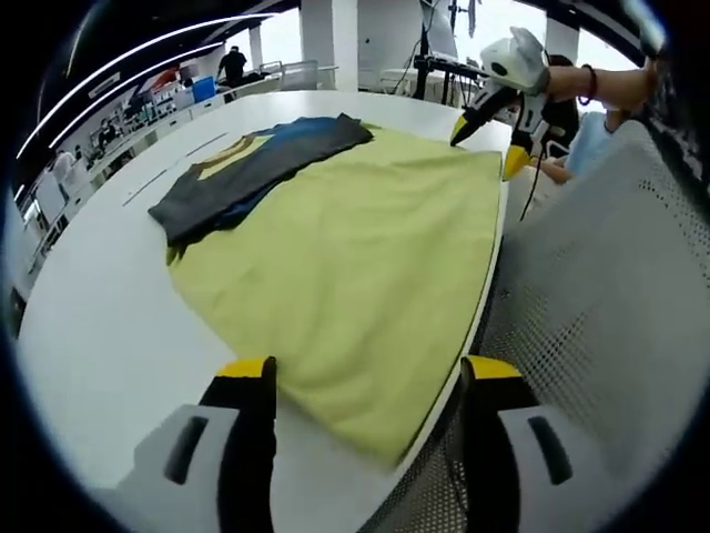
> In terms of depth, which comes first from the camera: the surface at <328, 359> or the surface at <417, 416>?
The surface at <417, 416>.
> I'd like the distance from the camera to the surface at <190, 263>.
16.5 cm.
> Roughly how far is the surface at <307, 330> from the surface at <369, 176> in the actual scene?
18.0 cm.
